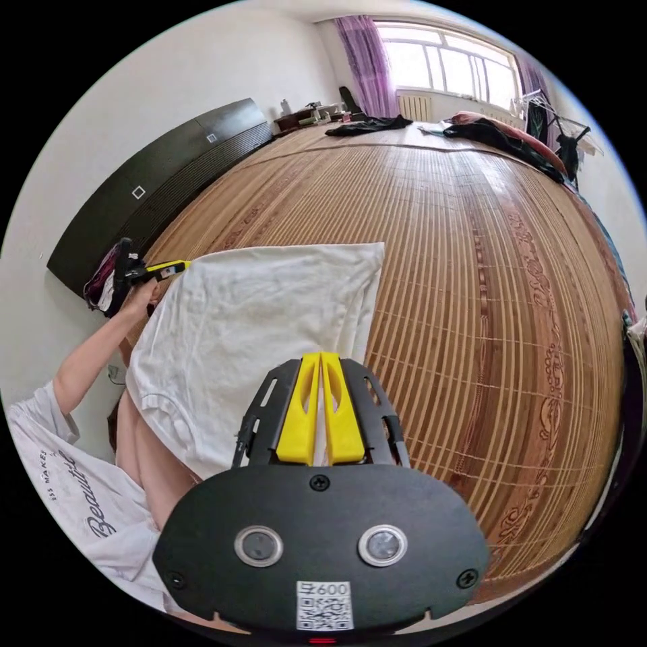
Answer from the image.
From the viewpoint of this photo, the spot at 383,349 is 262 mm away.
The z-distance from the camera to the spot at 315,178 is 549 mm.
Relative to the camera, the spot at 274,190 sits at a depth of 593 mm.
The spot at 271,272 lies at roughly 379 mm from the camera.
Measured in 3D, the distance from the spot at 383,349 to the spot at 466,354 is 122 mm.
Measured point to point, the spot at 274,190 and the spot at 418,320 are 699 mm apart.
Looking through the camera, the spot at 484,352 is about 209 mm away.
